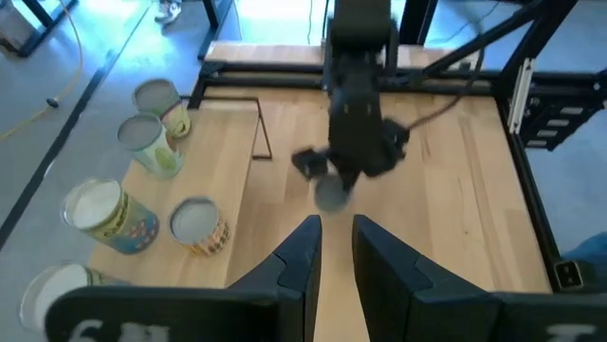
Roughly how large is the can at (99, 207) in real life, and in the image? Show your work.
Real size ~ 11.6 cm
Opposite edges: (70, 191), (154, 237)
Size in pixels = sqrt((154 - 70)**2 + (237 - 191)**2) = 96 px
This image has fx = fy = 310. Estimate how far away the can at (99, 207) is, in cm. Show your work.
Depth = focal length * real size / size in pixels = 310 * 11.6 / 96 = 37.5 cm
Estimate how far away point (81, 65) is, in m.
2.228
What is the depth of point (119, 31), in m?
2.421
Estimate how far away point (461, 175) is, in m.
0.629
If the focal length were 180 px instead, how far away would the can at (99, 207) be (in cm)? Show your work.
Depth = focal length * real size / size in pixels = 180 * 11.6 / 96 = 21.8 cm
